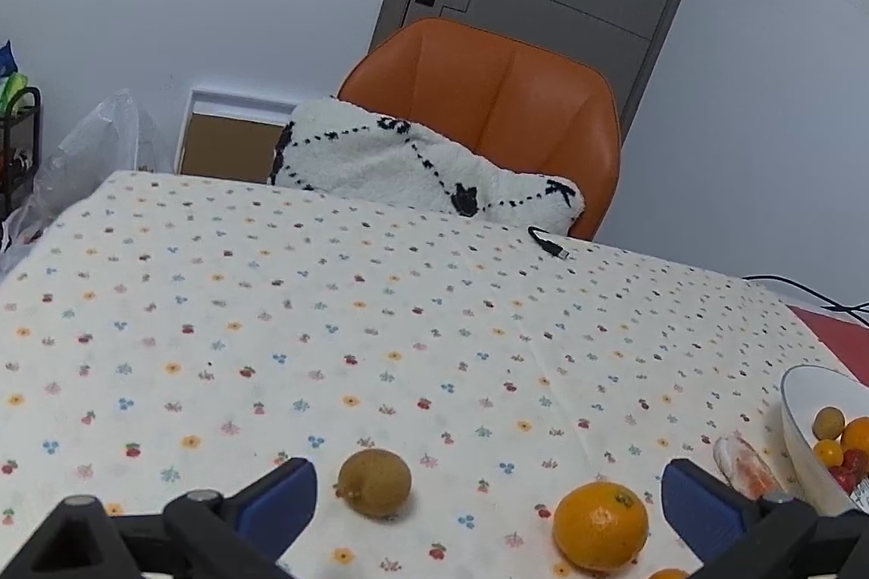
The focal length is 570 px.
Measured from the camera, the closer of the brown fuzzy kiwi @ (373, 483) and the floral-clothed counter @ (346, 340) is the brown fuzzy kiwi.
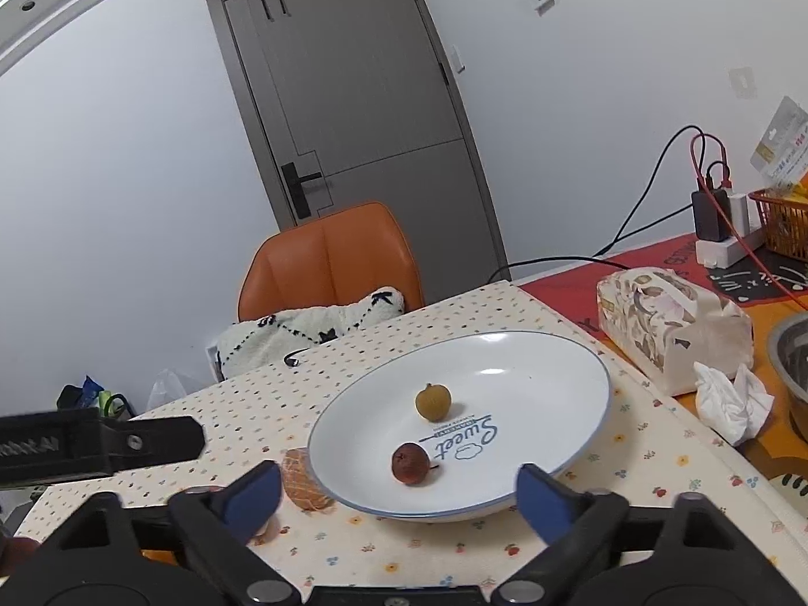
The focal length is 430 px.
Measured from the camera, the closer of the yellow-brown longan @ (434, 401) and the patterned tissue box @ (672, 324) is the patterned tissue box.
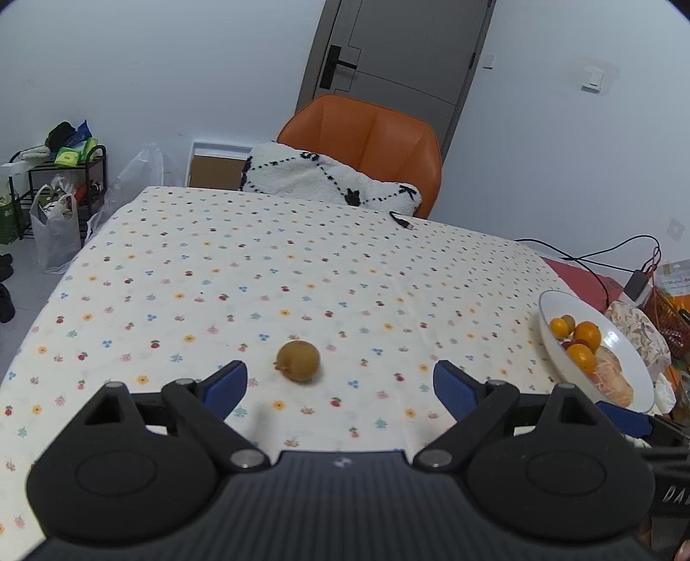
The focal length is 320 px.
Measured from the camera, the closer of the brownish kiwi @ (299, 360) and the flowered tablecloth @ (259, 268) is the brownish kiwi.
